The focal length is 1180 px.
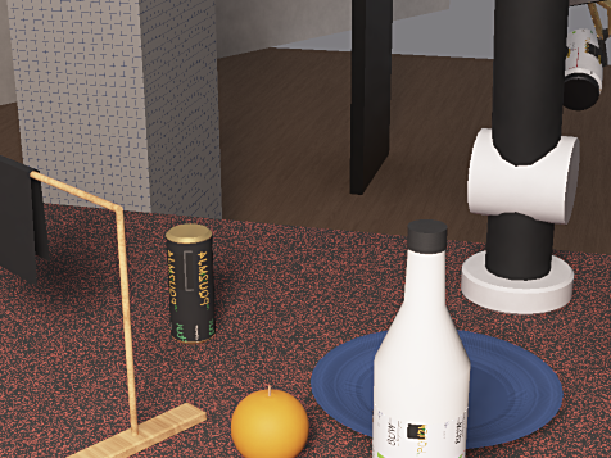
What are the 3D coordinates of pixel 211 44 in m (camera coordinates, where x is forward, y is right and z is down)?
(2.819, -0.225, -0.441)

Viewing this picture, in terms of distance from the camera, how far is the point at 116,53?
7.948ft

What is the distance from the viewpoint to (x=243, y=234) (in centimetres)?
170.2

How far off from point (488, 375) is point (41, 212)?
512 millimetres

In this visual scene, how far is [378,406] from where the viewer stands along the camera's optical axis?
0.937 m

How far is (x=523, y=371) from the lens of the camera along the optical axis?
128.7 centimetres

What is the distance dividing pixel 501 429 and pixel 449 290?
0.361 metres

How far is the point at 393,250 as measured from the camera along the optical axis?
164.1 cm

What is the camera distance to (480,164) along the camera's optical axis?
1.416 m

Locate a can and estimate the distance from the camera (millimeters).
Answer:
[190,282], 1342 millimeters

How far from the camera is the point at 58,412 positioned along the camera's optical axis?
122.9 cm

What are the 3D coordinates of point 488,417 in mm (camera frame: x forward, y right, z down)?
(1210, 188, 194)

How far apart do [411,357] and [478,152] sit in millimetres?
564

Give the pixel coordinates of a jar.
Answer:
[582,71]

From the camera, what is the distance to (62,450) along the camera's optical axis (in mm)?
1158
